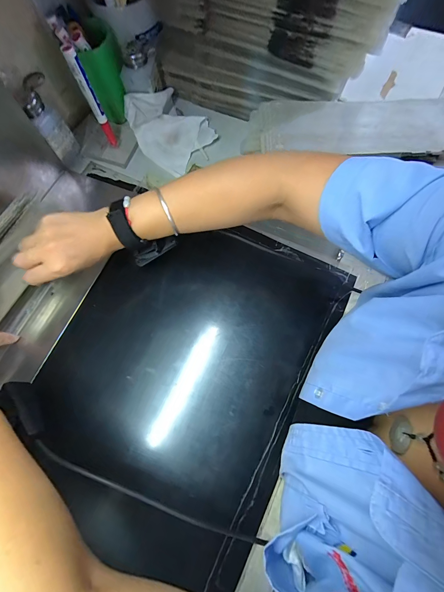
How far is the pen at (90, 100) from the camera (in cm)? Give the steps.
Edges: (65, 43), (114, 147)
Physical span parallel to the image plane ≈ 18.3 cm
Span in pixels = √((114 − 65)² + (147 − 43)²) = 115 px
Focal length ≈ 260 px
Depth = focal length × physical span / span in pixels = 260 × 18.3 / 115 = 41.4 cm
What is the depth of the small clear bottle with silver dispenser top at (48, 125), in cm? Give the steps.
Edges: (27, 93), (77, 159)
Physical span parallel to the image plane ≈ 14.1 cm
Span in pixels = √((77 − 27)² + (159 − 93)²) = 83 px
Depth = focal length × physical span / span in pixels = 260 × 14.1 / 83 = 44.2 cm
